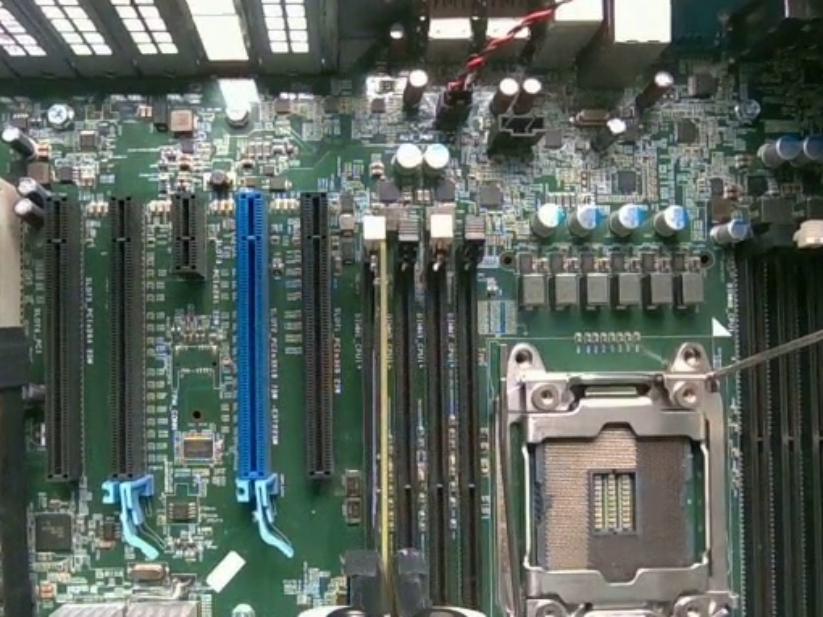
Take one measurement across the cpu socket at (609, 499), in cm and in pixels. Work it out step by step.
Actual size ≈ 7.0 cm
Edges: (517, 506), (725, 492)
Apparent size = sqrt((725 - 517)^2 + (506 - 492)^2) = 208 px
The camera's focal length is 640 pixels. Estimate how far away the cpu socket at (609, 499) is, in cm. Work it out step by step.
Distance = focal length * actual size / apparent size = 640 * 7.0 / 208 = 21.5 cm
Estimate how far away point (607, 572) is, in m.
0.207
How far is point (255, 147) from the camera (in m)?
0.213
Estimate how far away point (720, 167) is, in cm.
21.5
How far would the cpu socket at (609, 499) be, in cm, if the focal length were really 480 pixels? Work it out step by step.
Distance = focal length * actual size / apparent size = 480 * 7.0 / 208 = 16.2 cm
